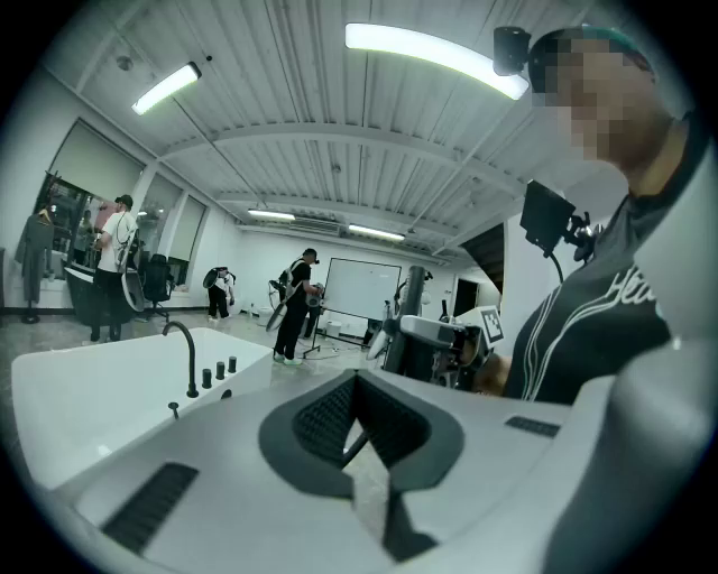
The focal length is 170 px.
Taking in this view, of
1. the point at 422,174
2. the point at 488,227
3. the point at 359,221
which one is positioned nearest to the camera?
the point at 422,174

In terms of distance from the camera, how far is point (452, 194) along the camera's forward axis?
6.856 ft

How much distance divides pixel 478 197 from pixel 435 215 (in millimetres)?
886

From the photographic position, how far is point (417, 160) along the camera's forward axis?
1674 millimetres

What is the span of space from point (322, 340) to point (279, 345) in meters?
1.489

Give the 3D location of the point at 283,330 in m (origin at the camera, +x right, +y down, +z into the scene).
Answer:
(-0.951, 0.565, 2.074)

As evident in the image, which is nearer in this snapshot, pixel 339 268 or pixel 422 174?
pixel 422 174

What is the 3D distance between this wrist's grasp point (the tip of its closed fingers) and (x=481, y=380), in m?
0.220

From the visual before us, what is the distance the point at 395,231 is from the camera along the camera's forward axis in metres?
3.774

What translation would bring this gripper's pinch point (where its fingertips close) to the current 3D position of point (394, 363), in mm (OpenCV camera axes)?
(45, 54, 111)

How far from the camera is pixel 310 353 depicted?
2.635 metres

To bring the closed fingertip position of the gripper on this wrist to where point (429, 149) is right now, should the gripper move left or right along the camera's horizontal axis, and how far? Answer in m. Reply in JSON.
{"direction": "right", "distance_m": 0.736}

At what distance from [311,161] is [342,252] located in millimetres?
2475

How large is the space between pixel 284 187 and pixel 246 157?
0.900 metres

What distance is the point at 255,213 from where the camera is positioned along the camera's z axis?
326.6 cm

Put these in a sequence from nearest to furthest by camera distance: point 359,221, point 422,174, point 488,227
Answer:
1. point 422,174
2. point 488,227
3. point 359,221

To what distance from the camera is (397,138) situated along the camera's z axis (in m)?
1.358

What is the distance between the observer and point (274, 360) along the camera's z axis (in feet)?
6.787

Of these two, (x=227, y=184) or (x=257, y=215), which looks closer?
(x=227, y=184)

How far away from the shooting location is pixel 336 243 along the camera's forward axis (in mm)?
4302

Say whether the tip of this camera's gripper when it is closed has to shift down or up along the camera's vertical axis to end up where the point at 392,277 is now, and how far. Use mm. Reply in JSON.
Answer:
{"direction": "up", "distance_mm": 198}

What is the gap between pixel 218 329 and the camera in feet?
8.353

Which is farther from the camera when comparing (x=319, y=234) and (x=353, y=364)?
(x=319, y=234)

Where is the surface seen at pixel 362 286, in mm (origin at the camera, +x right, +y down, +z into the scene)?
(105, -10, 2579)

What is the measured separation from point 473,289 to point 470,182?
10.288 feet

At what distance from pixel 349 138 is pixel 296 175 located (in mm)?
1323

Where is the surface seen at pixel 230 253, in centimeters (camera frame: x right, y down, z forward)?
(-350.9, -93.2, 405.1)
